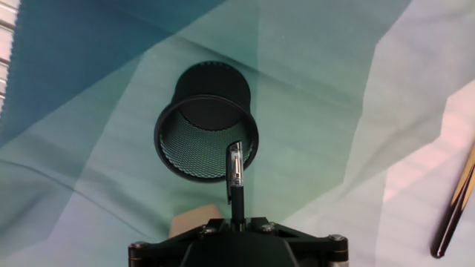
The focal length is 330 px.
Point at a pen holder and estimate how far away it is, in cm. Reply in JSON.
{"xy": [205, 122], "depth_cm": 38.3}
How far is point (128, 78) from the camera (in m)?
0.36
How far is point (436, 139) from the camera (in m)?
0.41
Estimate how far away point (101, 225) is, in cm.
46.4
